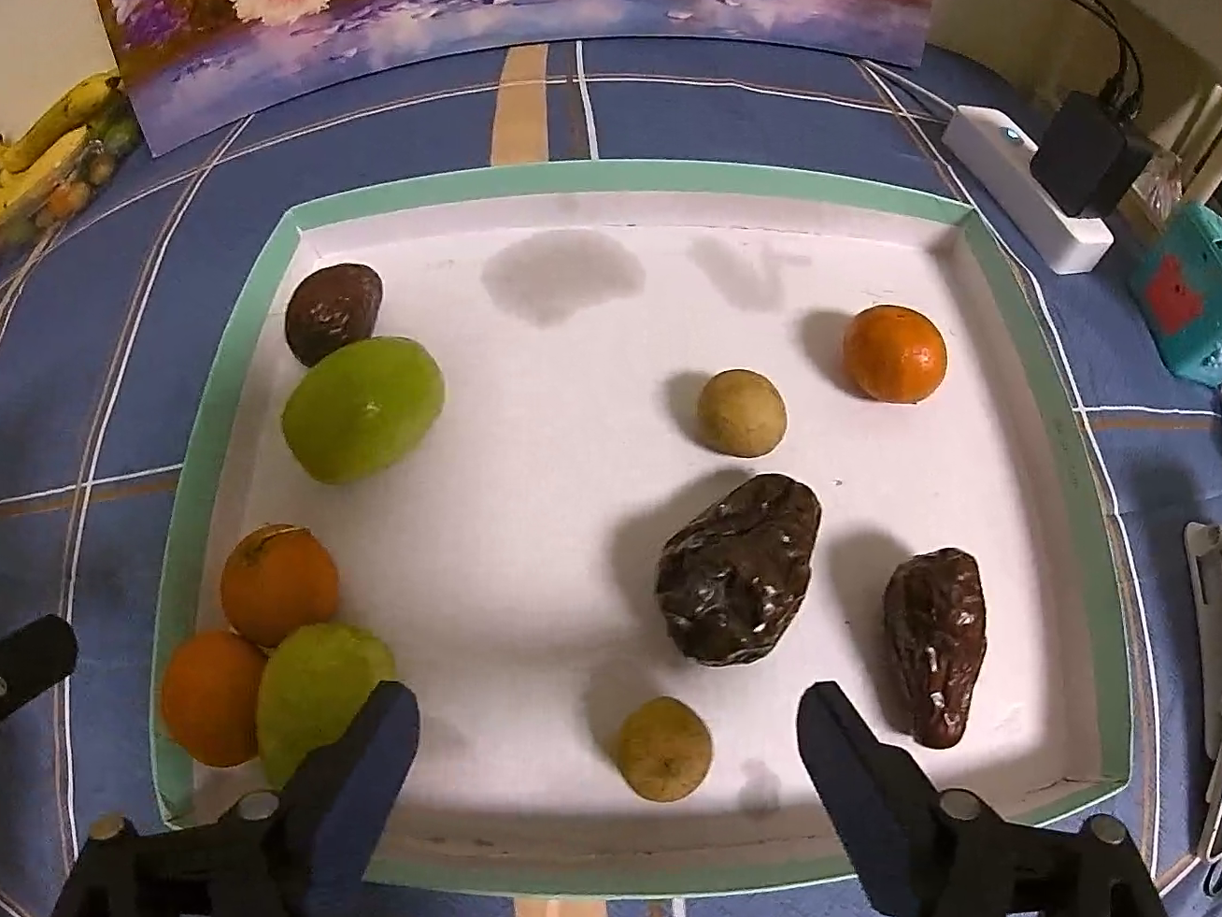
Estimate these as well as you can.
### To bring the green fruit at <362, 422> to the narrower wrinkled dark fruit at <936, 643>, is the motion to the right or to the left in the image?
right

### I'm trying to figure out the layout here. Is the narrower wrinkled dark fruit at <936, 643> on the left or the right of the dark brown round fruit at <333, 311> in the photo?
right

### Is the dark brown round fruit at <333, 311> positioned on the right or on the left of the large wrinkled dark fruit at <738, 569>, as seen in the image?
left

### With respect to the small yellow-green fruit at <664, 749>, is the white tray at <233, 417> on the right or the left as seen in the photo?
left

